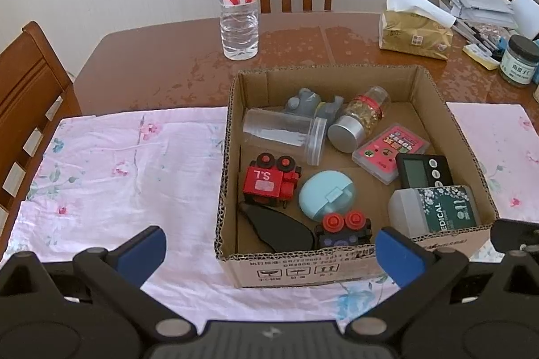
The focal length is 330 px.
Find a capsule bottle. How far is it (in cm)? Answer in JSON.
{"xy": [359, 117], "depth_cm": 36.7}
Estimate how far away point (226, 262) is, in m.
0.243
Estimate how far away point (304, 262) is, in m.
0.249
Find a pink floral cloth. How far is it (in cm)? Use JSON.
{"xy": [123, 164], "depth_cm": 40.1}
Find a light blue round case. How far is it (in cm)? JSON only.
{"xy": [325, 195], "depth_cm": 31.8}
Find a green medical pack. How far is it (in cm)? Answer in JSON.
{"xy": [437, 211], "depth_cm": 27.8}
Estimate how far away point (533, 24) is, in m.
0.937
